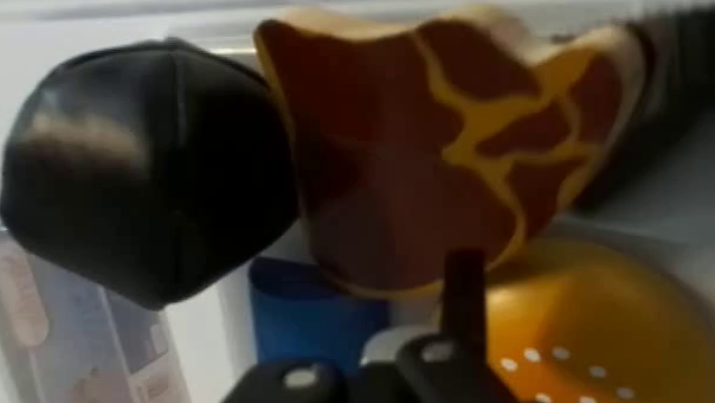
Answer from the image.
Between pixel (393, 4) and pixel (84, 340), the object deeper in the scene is pixel (84, 340).
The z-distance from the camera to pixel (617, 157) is fifteen centimetres.
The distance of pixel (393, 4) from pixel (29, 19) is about eleven centimetres.
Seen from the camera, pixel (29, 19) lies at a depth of twenty-four centimetres.
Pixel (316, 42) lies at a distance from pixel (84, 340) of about eleven centimetres.
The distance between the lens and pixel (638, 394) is sixteen centimetres.
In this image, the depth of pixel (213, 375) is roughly twenty-five centimetres.
